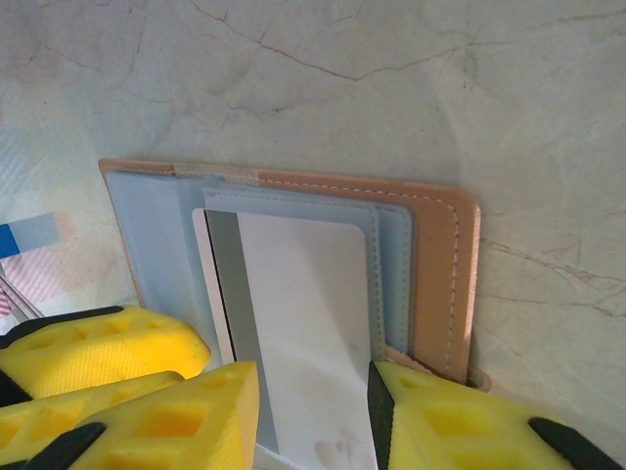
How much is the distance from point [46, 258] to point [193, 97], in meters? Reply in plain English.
Approximately 0.275 meters.
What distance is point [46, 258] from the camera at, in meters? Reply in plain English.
It's roughly 0.317 meters from the lens.
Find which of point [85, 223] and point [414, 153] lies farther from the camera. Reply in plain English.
Farther: point [85, 223]
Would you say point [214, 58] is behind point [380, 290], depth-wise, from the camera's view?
Yes
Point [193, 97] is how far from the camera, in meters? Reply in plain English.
That's 0.121 meters.
